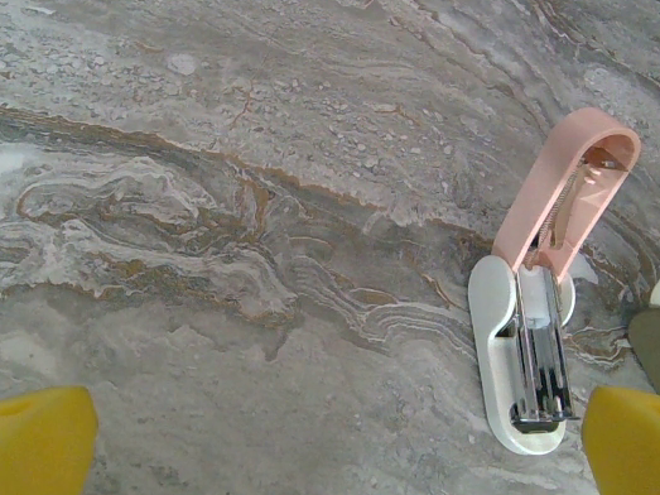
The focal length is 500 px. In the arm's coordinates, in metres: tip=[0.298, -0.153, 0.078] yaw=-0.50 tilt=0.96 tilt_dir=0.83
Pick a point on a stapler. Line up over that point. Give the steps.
Stapler: at (520, 286)
Spot straight below the gripper: (271, 439)
Offset right in the image ≈ 0.077 m
Offset up in the image ≈ 0.048 m
Image right, in the arm's axes = (cos(yaw), sin(yaw)) = (cos(-0.50), sin(-0.50)) = (0.878, -0.479)
Image up, in the arm's axes = (-sin(yaw), cos(yaw)) = (0.479, 0.878)
Move = offset right × image right + offset up × image up = 0.077 × (0.878, -0.479) + 0.048 × (0.479, 0.878) = (0.091, 0.005) m
Target = tip + move = (0.298, -0.153) + (0.091, 0.005) = (0.389, -0.148) m
Distance to move = √(0.091² + 0.005²) = 0.091 m
Lined up before the move (within 0.02 m)? 0.091 ≥ 0.02, so no
